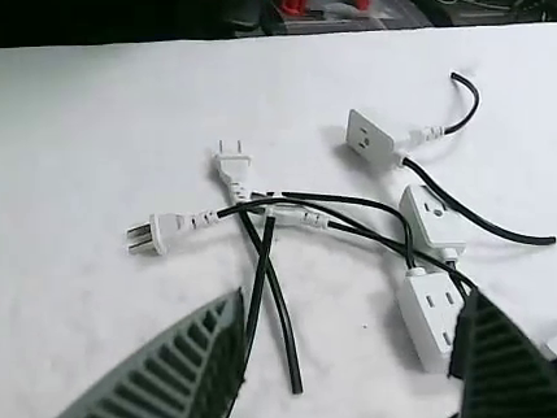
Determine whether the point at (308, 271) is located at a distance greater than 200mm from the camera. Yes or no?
Yes
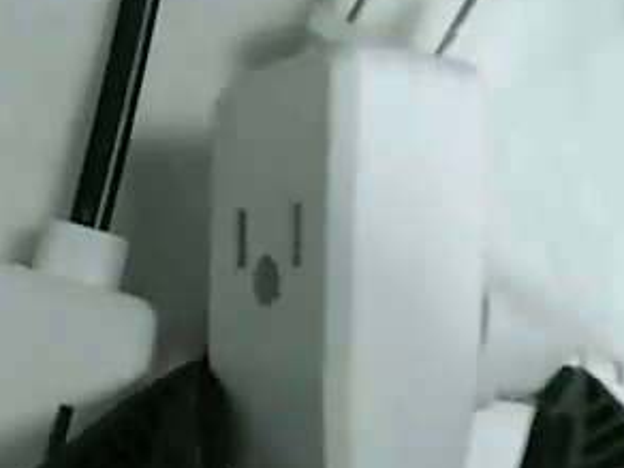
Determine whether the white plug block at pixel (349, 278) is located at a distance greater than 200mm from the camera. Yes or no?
No
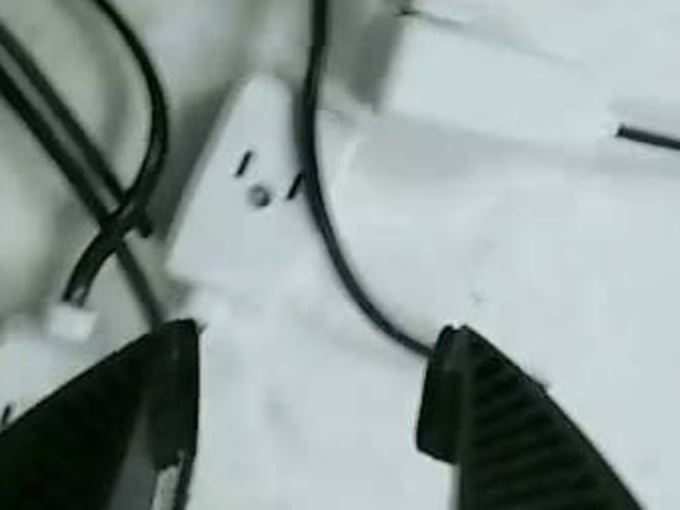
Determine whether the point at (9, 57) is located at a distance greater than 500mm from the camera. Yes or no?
No
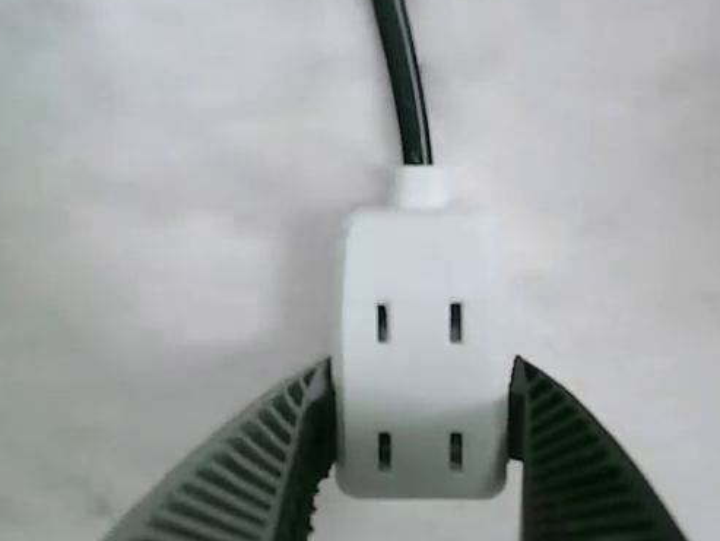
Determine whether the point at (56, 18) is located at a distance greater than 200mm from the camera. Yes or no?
No
